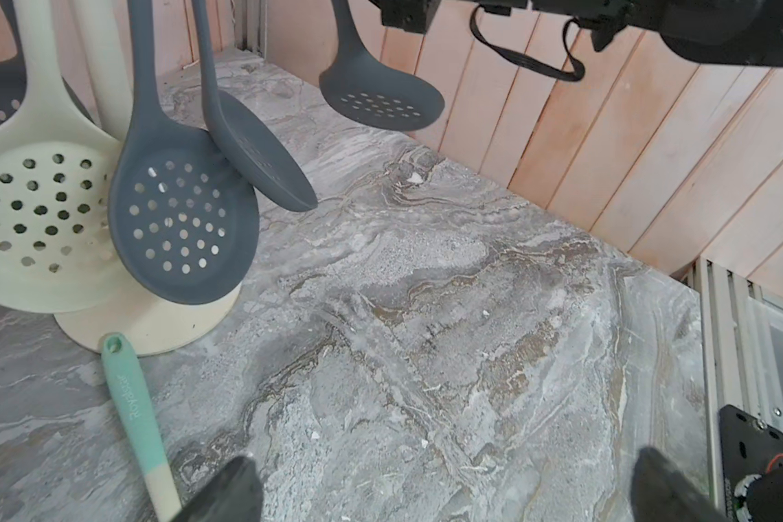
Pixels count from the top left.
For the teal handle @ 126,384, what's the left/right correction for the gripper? Centering the tool tip on the teal handle @ 126,384 calls for a sideways translation of 8.8 in left.
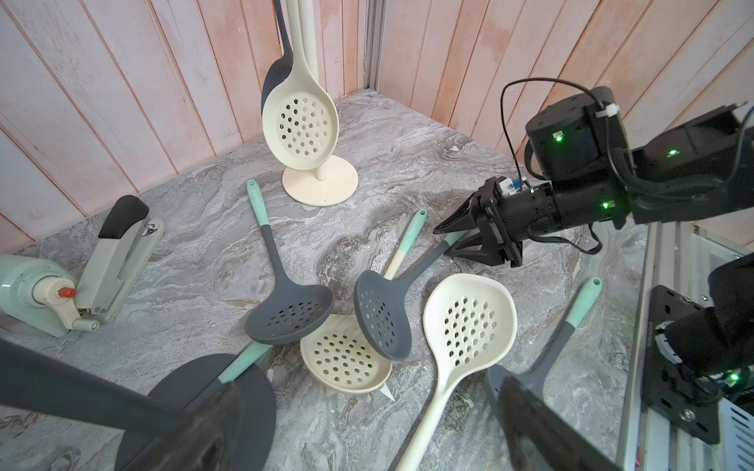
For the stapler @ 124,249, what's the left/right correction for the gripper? Centering the tool tip on the stapler @ 124,249 calls for a sideways translation of 12.2 in left.
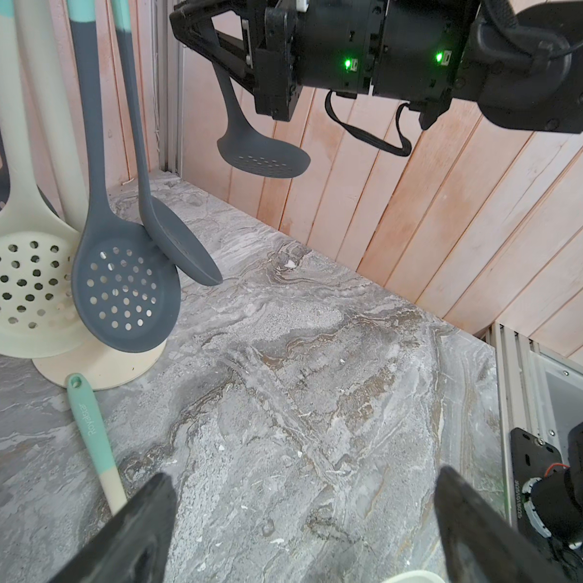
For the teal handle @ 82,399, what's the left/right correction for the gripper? Centering the tool tip on the teal handle @ 82,399 calls for a sideways translation of 8.6 in left.
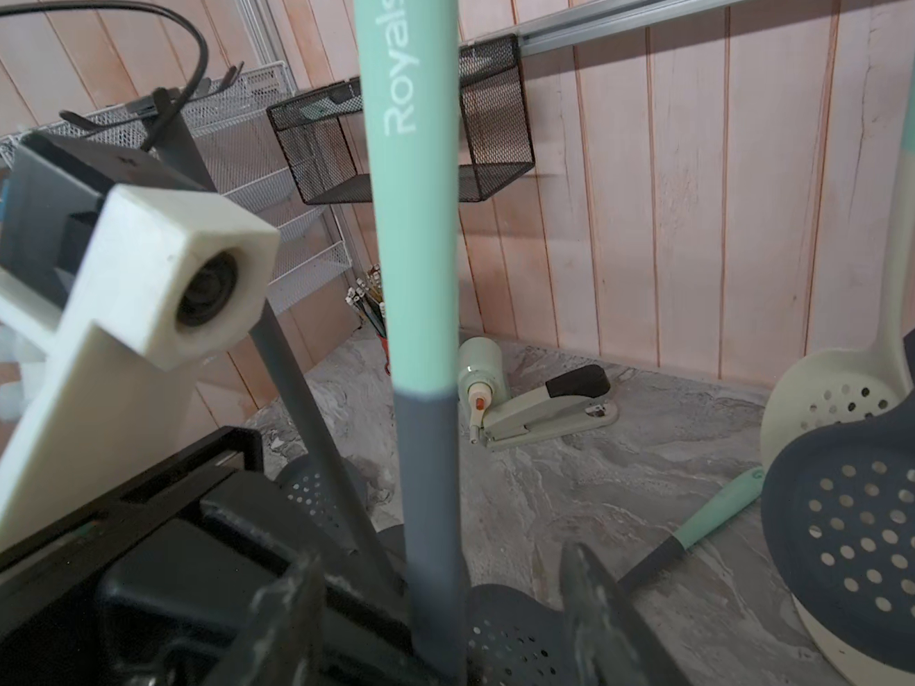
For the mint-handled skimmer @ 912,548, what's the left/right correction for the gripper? Centering the tool tip on the mint-handled skimmer @ 912,548 calls for a sideways translation of 8.7 in right.
